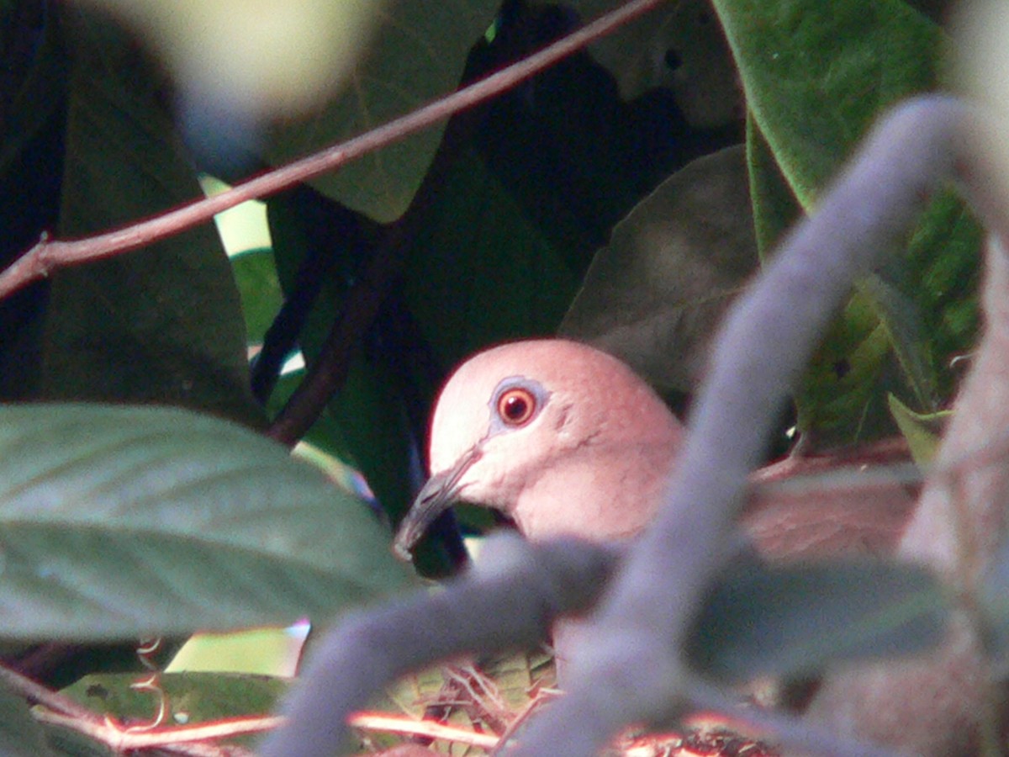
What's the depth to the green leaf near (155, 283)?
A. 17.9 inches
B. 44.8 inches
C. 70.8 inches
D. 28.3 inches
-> A
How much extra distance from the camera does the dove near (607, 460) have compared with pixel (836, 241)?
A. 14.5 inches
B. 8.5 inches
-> B
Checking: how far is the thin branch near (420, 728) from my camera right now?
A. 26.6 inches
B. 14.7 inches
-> B
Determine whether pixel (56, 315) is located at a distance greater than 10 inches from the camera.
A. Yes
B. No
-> A
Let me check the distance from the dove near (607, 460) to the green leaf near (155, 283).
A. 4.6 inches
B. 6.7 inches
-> A
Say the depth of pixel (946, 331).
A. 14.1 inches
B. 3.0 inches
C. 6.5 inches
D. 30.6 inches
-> A
